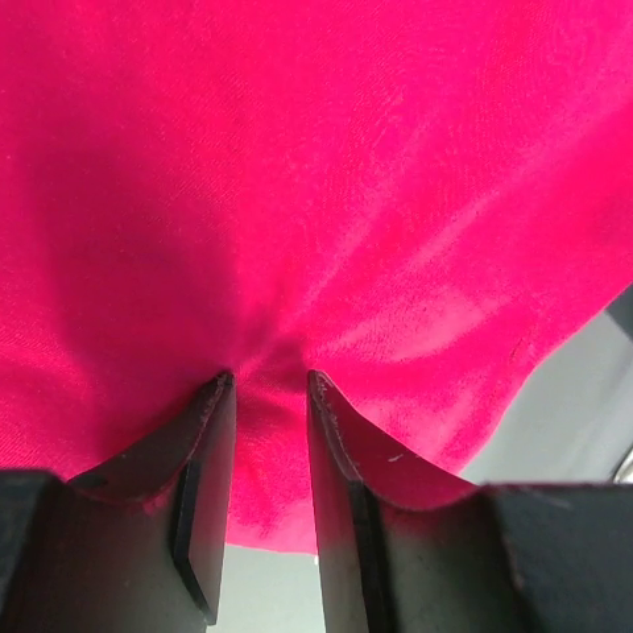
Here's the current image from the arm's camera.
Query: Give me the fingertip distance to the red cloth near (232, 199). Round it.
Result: 2 inches
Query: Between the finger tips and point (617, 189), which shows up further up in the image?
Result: point (617, 189)
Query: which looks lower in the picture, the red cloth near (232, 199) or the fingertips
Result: the fingertips
